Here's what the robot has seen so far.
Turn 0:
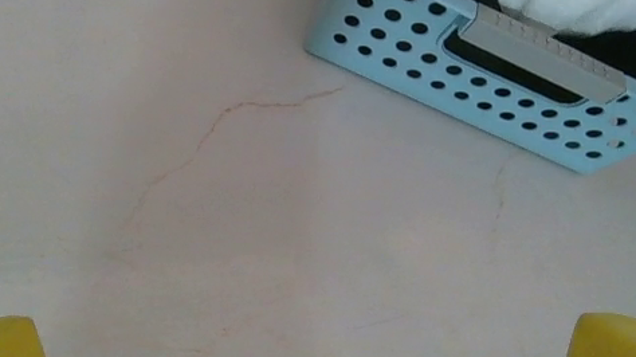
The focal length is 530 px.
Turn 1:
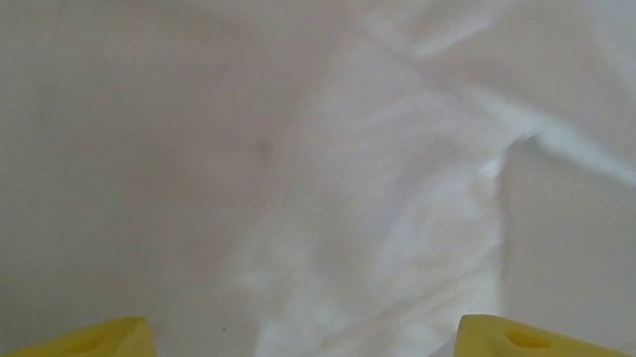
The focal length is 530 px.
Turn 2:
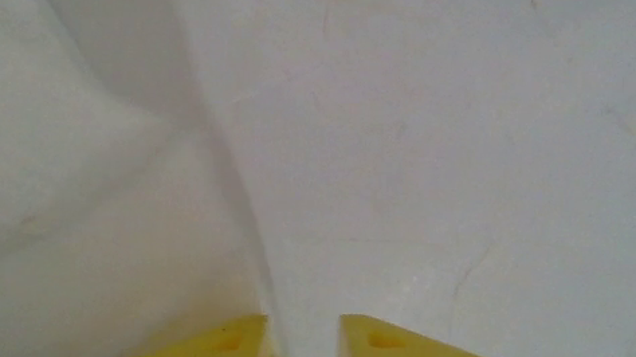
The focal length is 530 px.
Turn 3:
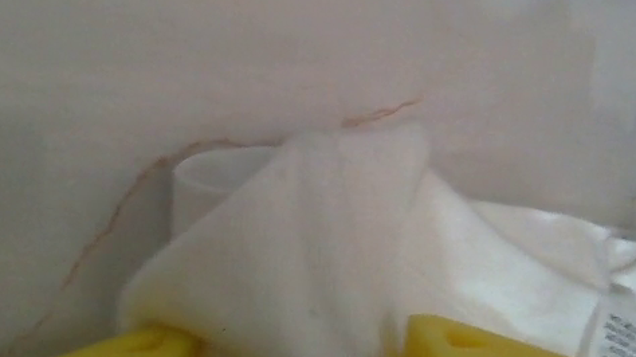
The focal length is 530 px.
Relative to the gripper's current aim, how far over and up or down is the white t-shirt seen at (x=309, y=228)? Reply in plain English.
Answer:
For the TCP to aim directly at the white t-shirt seen at (x=309, y=228), the required in-plane correction is 0.1 cm to the right and 2.0 cm up.
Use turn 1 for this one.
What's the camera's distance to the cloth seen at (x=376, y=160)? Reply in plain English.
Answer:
The distance between the lens and the cloth seen at (x=376, y=160) is 17.7 cm.
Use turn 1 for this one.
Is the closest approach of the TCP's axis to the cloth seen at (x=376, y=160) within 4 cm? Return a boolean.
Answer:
True
